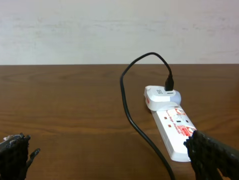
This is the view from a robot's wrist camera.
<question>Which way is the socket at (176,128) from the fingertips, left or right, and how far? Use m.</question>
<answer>0.134 metres to the right</answer>
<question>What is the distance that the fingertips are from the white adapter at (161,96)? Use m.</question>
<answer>0.269 metres</answer>
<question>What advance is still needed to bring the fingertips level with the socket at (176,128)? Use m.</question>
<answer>0.172 metres</answer>
